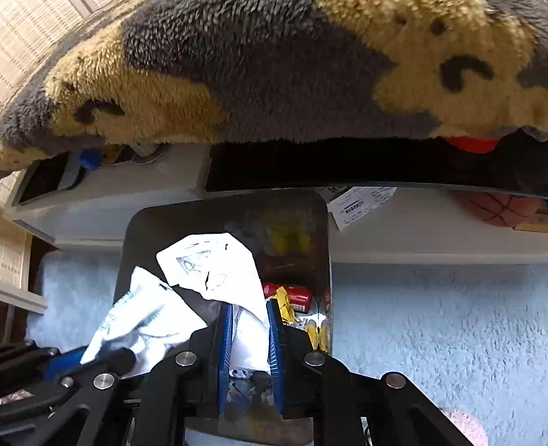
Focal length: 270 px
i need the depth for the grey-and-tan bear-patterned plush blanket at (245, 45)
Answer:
0.090 m
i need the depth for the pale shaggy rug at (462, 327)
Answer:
0.324 m
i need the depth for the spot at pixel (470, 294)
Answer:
0.340 m
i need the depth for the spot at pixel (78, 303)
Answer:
0.487 m
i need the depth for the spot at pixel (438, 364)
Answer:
0.310 m
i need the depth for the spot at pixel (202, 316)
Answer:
0.161 m
